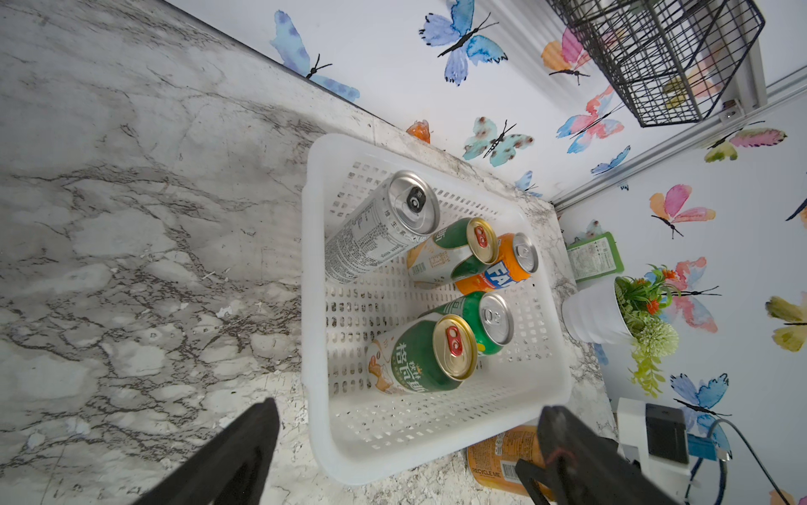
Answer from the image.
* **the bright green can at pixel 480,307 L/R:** Right
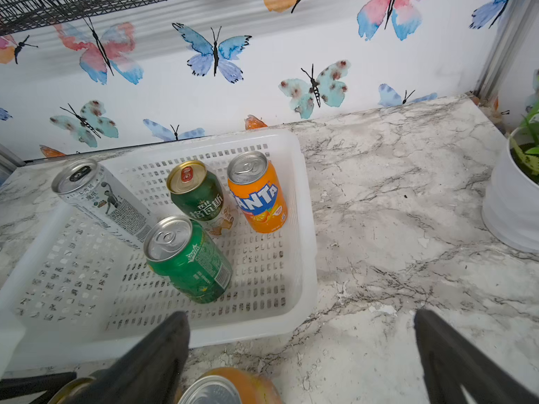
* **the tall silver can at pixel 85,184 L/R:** Left
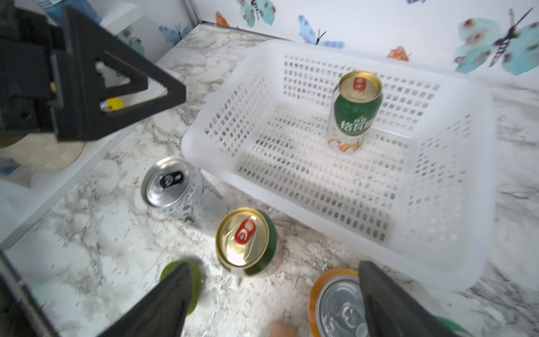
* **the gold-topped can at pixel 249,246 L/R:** Left
